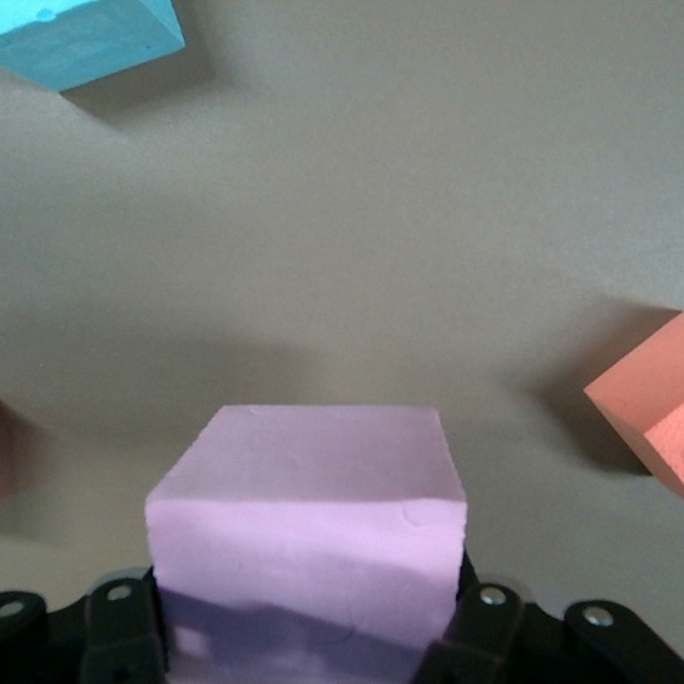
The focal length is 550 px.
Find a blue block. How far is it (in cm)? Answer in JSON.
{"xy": [61, 43], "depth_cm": 20.1}
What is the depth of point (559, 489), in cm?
27.1
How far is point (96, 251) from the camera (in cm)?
25.2
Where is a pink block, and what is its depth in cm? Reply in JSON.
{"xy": [305, 523], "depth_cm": 10.4}
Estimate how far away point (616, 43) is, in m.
0.23
